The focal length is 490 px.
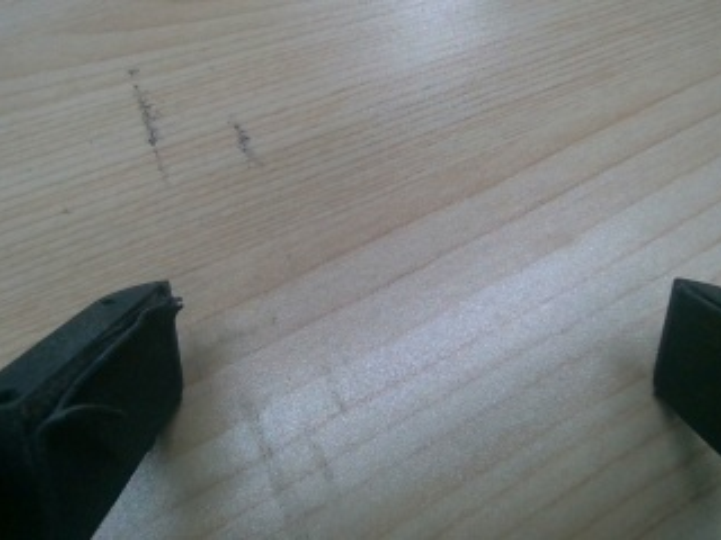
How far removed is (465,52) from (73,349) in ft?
0.401

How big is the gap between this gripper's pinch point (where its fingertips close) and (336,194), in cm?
3.0

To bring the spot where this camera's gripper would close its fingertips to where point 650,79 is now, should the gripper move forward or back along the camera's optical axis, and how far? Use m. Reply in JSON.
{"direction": "forward", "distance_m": 0.019}

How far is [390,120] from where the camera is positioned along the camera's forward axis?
0.126m

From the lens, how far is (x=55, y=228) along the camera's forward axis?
0.113 metres

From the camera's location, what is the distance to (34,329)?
0.102 m

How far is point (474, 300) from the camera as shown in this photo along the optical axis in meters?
0.104

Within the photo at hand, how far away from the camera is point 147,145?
12.3 cm

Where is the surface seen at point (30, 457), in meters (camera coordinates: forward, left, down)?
(0.053, 0.036, 0.021)

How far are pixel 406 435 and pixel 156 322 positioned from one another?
0.162 feet

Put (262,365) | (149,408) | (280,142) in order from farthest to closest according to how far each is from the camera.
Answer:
(280,142) > (262,365) > (149,408)

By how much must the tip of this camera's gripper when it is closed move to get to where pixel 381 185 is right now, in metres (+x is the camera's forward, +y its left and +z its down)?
(0.004, 0.006, -0.027)

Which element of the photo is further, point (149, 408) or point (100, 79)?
point (100, 79)

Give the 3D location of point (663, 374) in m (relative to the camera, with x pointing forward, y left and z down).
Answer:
(0.092, -0.058, 0.020)

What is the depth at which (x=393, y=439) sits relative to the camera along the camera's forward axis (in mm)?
92

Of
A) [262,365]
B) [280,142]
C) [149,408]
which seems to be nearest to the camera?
[149,408]

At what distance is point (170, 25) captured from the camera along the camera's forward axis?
0.142 m

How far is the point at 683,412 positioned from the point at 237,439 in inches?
3.20

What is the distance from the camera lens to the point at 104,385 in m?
0.065

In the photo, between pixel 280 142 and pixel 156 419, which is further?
pixel 280 142

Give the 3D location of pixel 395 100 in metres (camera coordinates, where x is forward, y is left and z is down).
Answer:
(0.129, -0.009, -0.045)

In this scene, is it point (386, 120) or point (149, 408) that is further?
point (386, 120)

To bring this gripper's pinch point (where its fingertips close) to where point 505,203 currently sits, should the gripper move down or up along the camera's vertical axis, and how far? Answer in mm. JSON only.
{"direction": "up", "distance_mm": 22}

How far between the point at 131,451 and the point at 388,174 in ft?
0.260

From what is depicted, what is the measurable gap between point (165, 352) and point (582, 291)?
0.275ft

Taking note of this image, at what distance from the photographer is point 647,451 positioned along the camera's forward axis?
9.0 cm

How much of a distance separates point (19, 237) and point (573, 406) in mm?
126
